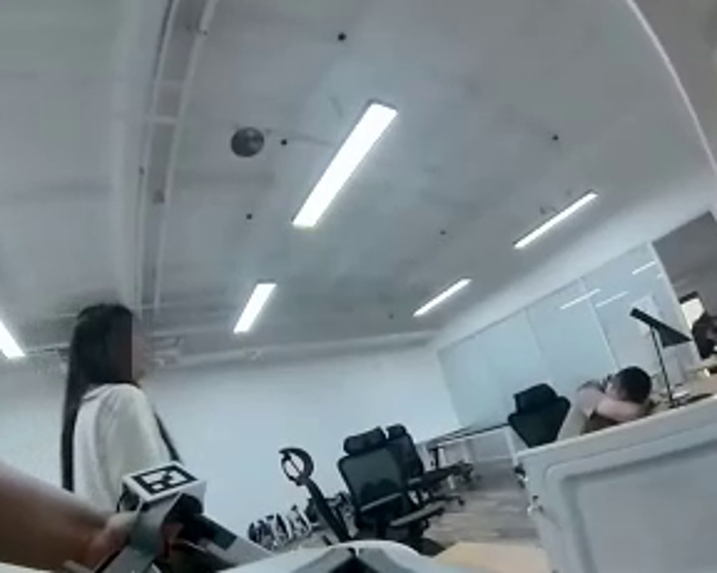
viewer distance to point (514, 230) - 222 in.
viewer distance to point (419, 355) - 263 in.
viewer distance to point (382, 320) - 251 in.
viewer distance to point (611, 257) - 181 in.
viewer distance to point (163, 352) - 190 in.
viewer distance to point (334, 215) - 176 in.
